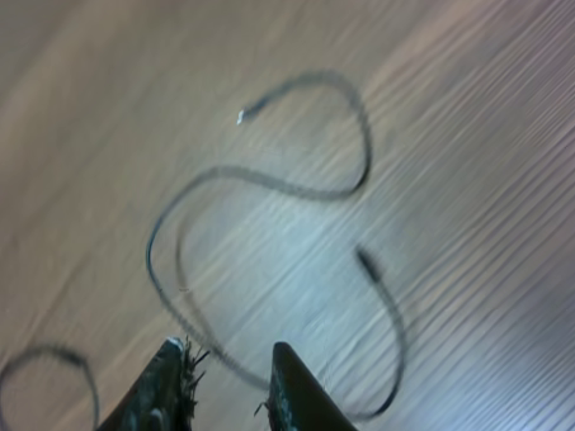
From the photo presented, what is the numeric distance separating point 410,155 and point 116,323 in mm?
378

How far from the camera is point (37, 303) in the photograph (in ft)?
1.61

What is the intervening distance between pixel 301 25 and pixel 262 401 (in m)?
0.41

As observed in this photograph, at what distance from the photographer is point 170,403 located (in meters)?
0.07

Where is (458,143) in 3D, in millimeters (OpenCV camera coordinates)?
(163, -69, 418)

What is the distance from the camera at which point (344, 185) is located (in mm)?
435

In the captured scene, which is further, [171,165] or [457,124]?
[171,165]

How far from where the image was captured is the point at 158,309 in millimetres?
460

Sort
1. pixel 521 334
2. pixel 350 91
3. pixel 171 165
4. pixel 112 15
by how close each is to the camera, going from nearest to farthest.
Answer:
1. pixel 521 334
2. pixel 350 91
3. pixel 171 165
4. pixel 112 15

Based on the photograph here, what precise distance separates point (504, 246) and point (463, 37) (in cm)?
20.6

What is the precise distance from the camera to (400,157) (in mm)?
427

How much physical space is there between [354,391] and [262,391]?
9.5 cm

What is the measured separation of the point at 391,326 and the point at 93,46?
0.49 metres

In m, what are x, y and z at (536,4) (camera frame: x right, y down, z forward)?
(0.232, -0.199, 0.413)

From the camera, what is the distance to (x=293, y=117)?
450 millimetres

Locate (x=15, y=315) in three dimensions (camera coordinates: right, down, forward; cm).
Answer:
(-35.2, 13.0, 49.5)

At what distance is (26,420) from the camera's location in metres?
0.48

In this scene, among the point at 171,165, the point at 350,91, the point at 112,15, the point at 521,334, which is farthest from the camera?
the point at 112,15

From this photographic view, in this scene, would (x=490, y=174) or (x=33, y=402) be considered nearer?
(x=490, y=174)

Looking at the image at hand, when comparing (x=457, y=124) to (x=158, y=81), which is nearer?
(x=457, y=124)

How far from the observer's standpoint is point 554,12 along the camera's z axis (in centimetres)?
41.0

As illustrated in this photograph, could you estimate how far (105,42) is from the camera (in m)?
0.50
